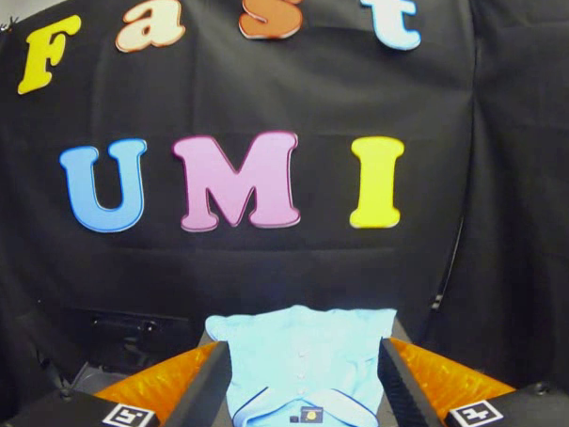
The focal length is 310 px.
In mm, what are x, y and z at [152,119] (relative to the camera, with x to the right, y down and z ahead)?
(-387, -308, 803)

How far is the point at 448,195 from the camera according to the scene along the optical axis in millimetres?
894

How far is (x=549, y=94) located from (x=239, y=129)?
87.3 cm

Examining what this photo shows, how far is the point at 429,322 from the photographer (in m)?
1.03

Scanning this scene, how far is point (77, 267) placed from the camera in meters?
0.87

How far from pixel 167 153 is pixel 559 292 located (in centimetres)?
115.8

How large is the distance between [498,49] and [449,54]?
0.576 ft

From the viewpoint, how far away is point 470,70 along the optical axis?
30.45 inches

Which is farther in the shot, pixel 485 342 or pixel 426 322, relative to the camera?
pixel 426 322

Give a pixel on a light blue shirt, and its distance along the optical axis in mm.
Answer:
[301, 370], 380 mm

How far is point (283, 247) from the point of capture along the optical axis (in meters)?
0.91

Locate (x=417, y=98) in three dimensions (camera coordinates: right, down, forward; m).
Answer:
(0.398, -0.406, 0.818)

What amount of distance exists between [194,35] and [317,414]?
1.04 m

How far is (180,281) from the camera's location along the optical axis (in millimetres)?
906

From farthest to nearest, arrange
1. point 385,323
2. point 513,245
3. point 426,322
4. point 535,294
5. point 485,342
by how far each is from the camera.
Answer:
point 426,322, point 485,342, point 513,245, point 535,294, point 385,323

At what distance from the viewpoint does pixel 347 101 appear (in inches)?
32.24

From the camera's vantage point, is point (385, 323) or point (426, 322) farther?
point (426, 322)

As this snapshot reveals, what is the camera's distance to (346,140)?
2.775 ft
